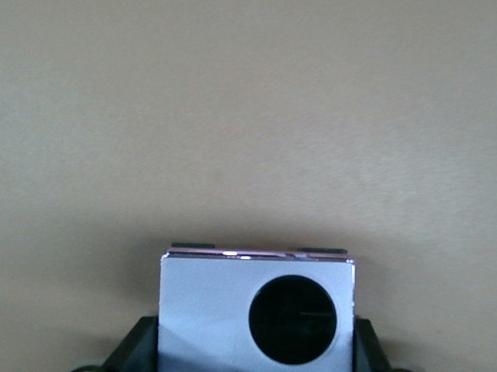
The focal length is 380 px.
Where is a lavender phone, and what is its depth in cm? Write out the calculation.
Position in the image: (256, 333)
Endpoints: (158, 335), (351, 337)
Span in pixels = √((351 - 158)² + (337 - 335)²) = 193 px
Actual span ≈ 7.3 cm
Distance = focal length × actual span / span in pixels = 380 × 7.3 / 193 = 14.4 cm
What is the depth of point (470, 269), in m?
0.155
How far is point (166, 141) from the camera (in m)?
0.168
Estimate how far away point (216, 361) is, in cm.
14.1
